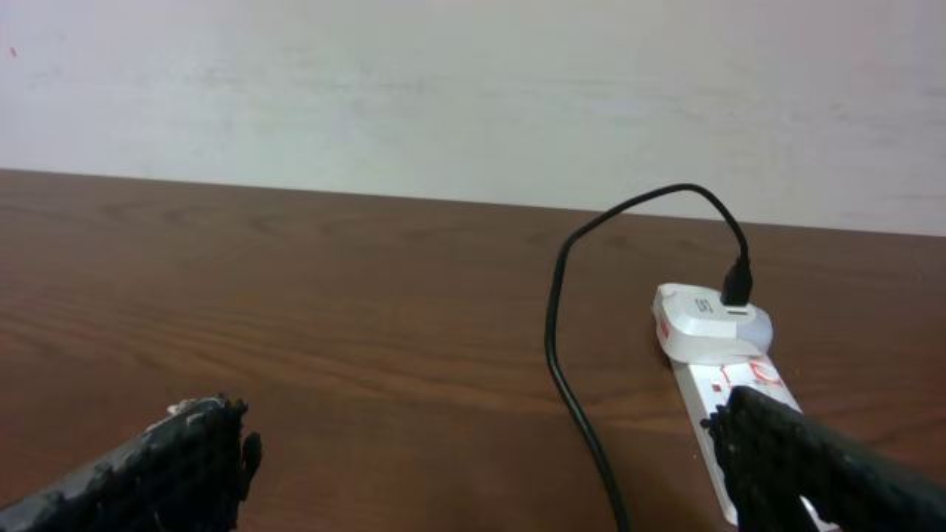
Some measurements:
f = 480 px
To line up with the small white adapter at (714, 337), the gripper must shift right.
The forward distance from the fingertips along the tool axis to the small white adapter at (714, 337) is 204 millimeters.
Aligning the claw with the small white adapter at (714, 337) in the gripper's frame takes 166 millimeters right and 109 millimeters down.
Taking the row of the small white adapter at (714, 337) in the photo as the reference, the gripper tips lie below it.
